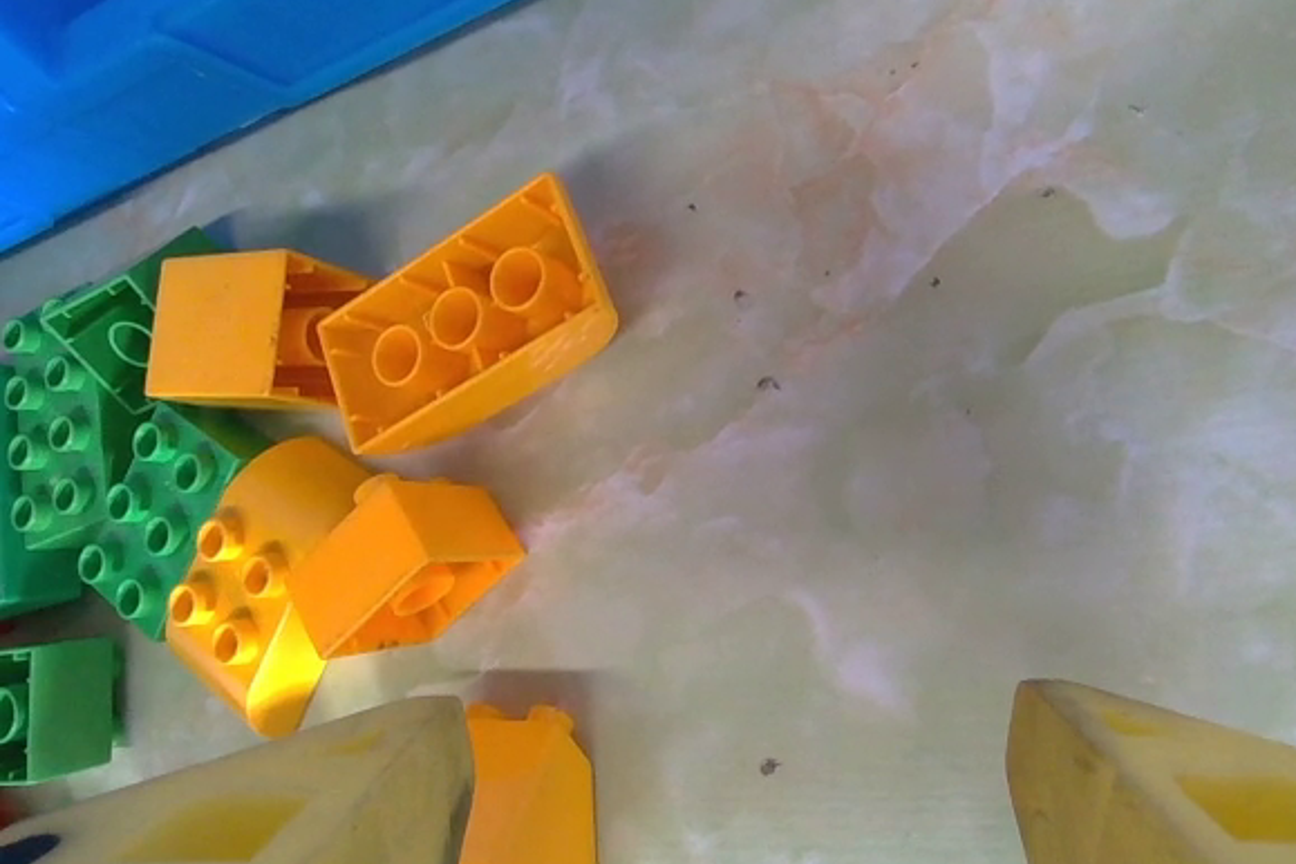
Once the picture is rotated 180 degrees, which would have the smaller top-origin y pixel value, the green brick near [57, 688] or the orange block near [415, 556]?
the green brick
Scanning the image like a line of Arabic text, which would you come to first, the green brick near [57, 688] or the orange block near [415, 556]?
the orange block
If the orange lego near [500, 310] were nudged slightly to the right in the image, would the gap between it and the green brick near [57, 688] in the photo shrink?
no
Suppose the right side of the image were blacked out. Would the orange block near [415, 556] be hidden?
no
